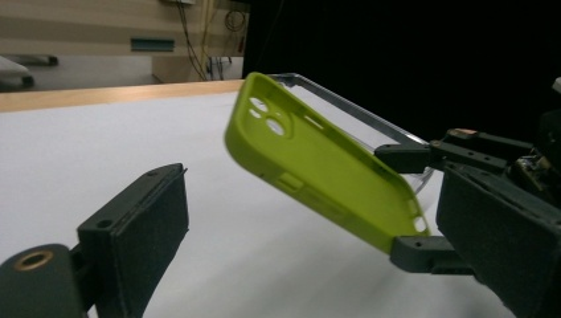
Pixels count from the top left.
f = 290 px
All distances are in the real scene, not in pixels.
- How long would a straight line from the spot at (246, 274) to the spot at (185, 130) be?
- 8.9 inches
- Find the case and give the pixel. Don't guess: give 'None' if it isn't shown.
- (318, 162)
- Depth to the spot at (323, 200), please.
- 5.4 inches
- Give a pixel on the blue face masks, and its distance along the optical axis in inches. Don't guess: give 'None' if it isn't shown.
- None
